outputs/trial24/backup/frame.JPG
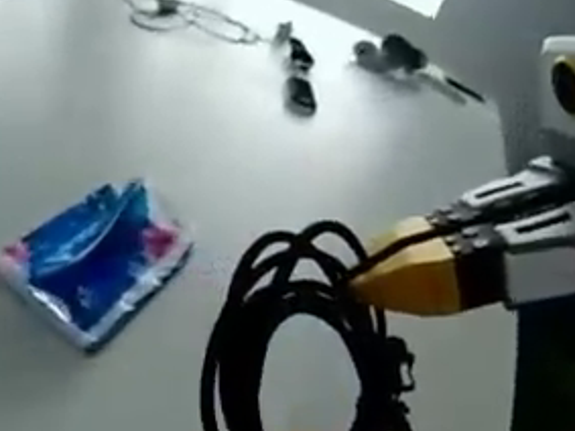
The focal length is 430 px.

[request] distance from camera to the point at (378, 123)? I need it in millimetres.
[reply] 726
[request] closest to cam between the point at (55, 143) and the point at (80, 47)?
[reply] point at (55, 143)
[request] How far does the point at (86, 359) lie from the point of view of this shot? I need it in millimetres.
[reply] 240
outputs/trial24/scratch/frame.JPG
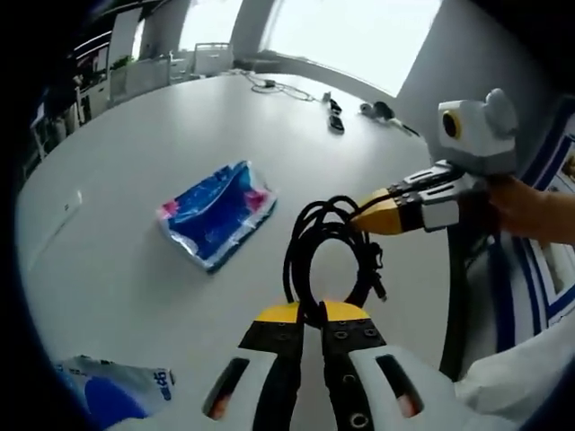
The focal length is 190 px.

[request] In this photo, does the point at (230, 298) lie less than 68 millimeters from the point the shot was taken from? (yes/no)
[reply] no
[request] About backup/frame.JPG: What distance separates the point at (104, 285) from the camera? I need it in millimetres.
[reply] 282
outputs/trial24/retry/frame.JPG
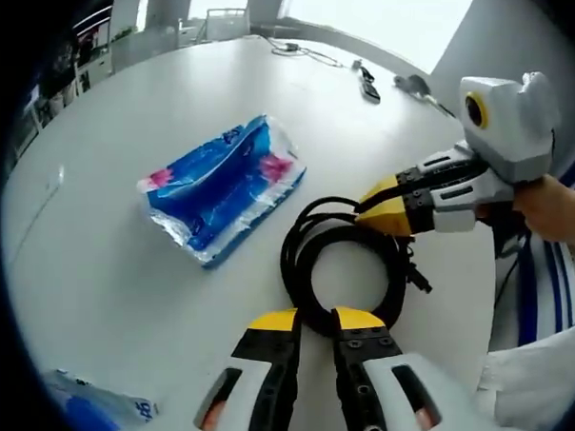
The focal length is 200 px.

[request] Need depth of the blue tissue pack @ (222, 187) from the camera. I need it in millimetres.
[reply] 159
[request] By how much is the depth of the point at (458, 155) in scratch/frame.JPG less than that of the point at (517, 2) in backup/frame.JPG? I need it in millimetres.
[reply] 1387
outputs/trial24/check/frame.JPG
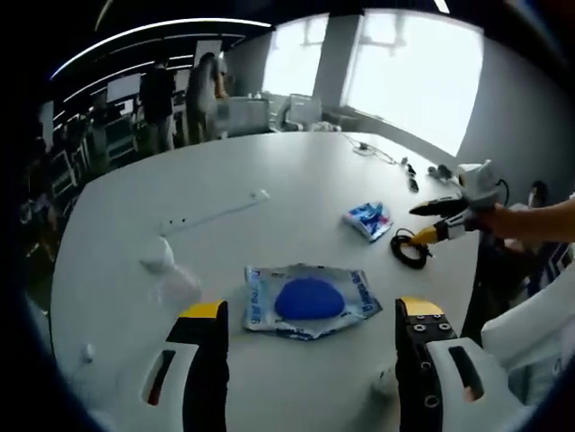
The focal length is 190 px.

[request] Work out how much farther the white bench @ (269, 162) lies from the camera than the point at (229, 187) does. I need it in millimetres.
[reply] 172
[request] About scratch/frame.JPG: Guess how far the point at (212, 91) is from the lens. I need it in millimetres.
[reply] 518
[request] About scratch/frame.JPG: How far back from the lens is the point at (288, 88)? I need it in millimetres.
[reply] 768
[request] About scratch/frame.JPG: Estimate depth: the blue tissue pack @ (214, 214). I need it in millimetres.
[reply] 194
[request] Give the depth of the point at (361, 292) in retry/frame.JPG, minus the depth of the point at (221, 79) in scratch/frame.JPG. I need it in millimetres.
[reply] -540
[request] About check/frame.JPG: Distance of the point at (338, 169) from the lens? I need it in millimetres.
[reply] 741
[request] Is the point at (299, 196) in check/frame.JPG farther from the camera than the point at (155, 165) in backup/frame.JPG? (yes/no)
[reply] yes
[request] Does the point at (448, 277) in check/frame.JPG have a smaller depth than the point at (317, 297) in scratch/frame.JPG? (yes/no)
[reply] no
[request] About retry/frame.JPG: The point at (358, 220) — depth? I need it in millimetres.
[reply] 162
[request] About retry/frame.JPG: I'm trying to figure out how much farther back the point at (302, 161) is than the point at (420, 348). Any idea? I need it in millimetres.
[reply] 96
